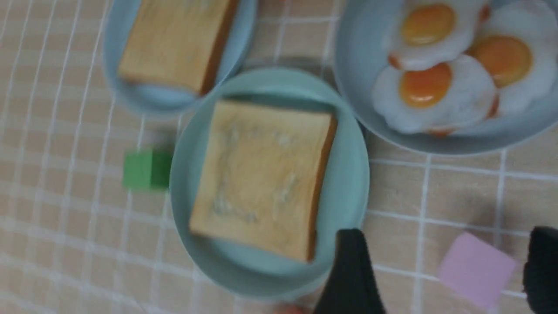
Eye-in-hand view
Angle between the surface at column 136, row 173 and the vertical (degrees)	87
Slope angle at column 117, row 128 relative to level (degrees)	0
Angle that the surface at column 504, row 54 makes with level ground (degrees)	13
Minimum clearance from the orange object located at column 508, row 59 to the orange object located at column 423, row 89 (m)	0.017
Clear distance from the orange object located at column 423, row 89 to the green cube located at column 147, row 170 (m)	0.214
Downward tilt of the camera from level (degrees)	62
